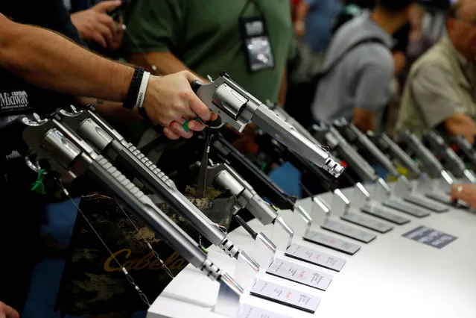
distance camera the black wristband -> 1.47 m
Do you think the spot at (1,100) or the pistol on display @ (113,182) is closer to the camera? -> The pistol on display @ (113,182)
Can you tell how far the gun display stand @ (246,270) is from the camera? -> 1.40 m
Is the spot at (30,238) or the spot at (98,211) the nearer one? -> The spot at (98,211)
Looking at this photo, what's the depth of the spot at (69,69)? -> 1.45 m
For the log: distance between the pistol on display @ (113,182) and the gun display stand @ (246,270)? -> 0.28 m
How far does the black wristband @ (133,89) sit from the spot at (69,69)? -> 0.11 m
